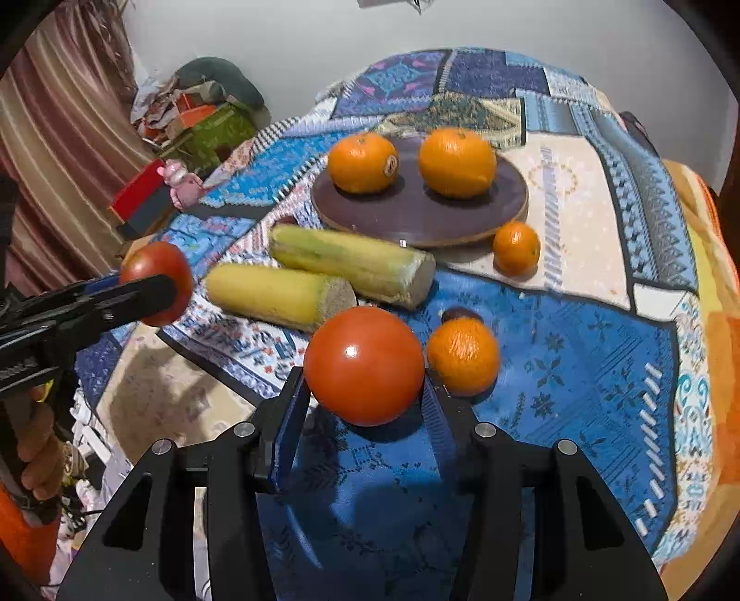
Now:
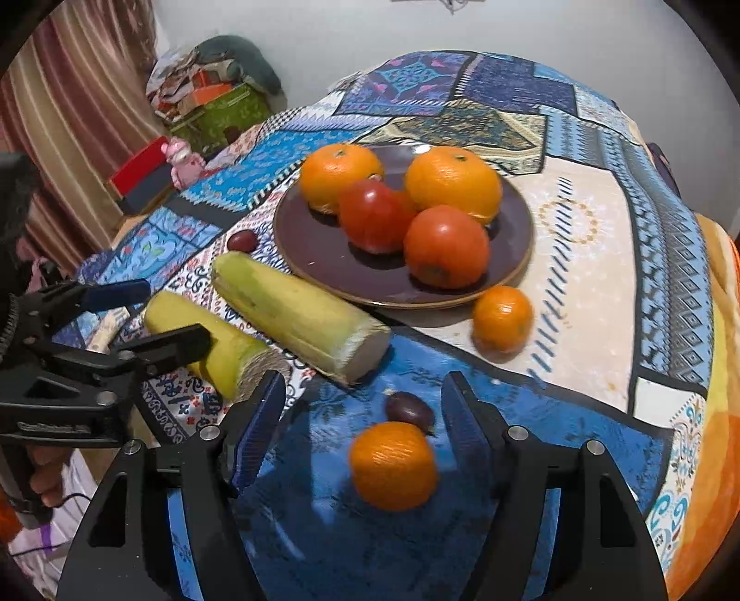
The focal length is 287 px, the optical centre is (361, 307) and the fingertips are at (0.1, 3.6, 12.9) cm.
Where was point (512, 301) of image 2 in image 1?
[523, 231]
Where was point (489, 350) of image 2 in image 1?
[511, 274]
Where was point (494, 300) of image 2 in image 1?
[509, 231]
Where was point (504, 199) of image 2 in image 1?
[499, 165]
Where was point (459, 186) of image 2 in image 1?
[464, 156]
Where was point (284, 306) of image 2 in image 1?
[348, 250]
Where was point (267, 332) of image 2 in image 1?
[333, 276]
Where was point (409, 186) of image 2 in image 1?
[423, 160]
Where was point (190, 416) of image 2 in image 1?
[267, 365]
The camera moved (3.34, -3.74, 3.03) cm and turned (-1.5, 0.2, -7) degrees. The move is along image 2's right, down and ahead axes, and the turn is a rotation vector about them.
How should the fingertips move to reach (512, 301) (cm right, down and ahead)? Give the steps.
In image 1: (523, 231)
Lens distortion: too large to triangulate
Depth ≈ 12.5 cm
Right of the camera ≈ 7.3 cm
Down from the camera ≈ -0.3 cm
Offset = (right, down, depth) − fingertips = (7.3, -0.3, 12.5) − (0.1, 3.6, 12.9) = (7.2, -3.9, -0.4) cm
Would closing now pinch that exact spot? no
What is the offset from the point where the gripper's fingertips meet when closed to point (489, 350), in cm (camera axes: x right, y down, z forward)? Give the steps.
In image 1: (511, 274)
Lens distortion: too large to triangulate
Depth ≈ 13.4 cm
Right of the camera ≈ 6.5 cm
Down from the camera ≈ 2.1 cm
Offset = (right, down, depth) − fingertips = (6.5, 2.1, 13.4) − (0.1, 3.6, 12.9) = (6.4, -1.5, 0.5) cm
Would closing now pinch that exact spot? no
